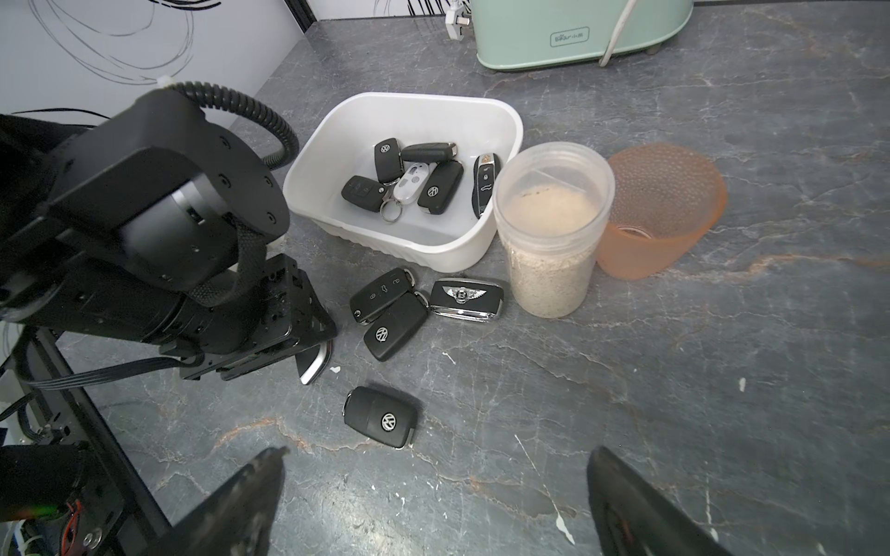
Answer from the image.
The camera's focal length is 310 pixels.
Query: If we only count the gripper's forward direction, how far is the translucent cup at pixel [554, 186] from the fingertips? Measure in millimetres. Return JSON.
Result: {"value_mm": 116}
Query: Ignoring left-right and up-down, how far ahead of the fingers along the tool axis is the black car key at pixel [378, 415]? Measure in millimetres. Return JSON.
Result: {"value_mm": 121}
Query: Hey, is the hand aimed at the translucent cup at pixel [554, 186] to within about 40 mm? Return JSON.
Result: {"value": false}
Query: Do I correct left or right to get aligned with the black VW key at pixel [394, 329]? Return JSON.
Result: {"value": "left"}
